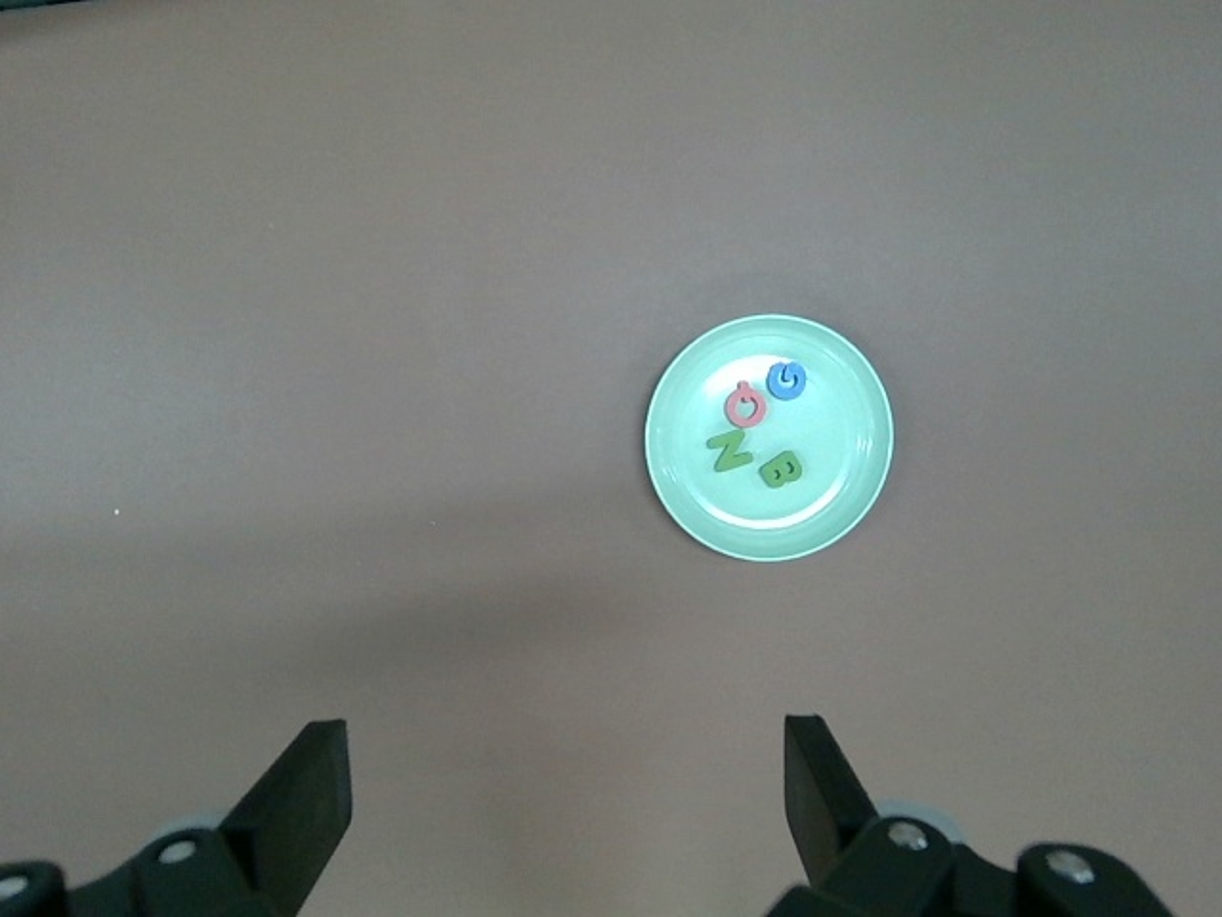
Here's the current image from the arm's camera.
### Let me know whether the plate at (770, 430) exceeds 0.1 meters in width. True or false?
true

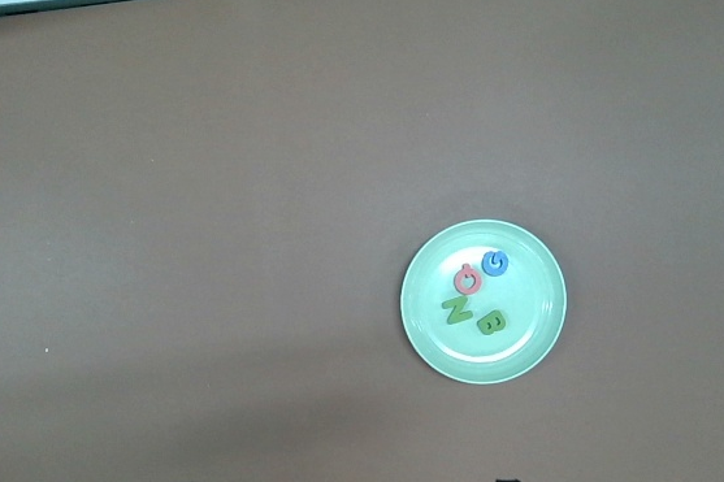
### Let me know whether the pale green plate at (488, 334) exceeds 0.1 meters in width. True or false?
true

